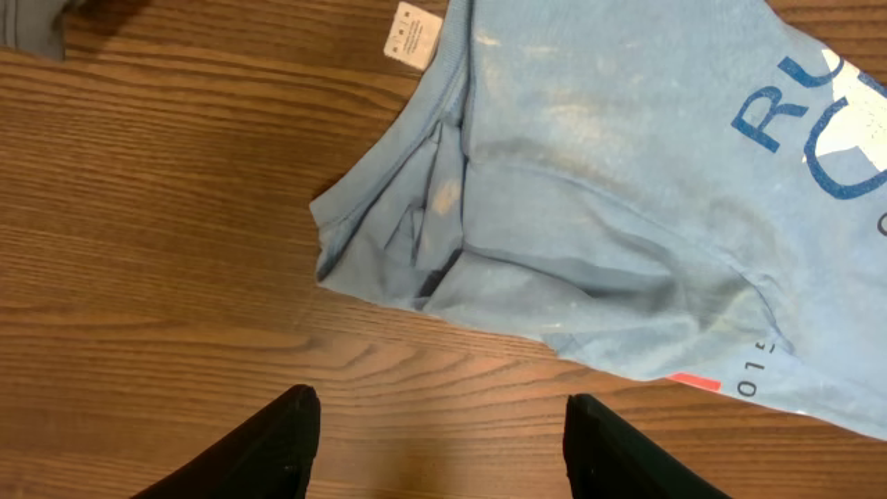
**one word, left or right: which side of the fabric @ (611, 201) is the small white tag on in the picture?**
left

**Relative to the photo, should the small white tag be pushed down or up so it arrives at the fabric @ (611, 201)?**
down

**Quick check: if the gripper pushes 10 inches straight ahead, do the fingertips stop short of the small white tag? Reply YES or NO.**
NO.

